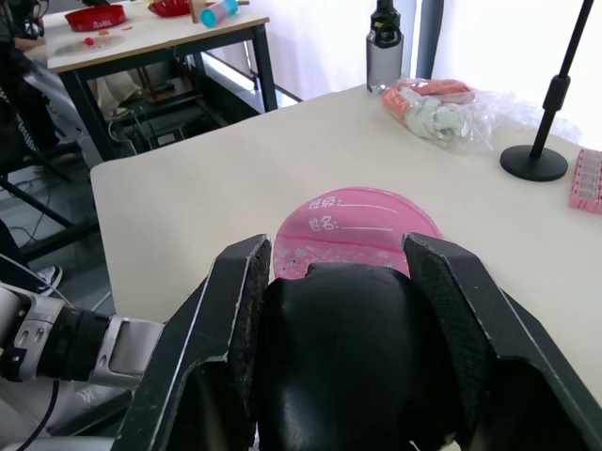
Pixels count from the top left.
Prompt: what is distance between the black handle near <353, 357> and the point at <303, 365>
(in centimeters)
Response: 0.9

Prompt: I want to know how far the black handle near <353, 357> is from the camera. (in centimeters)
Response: 6.6

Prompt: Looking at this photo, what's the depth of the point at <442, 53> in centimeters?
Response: 100.4

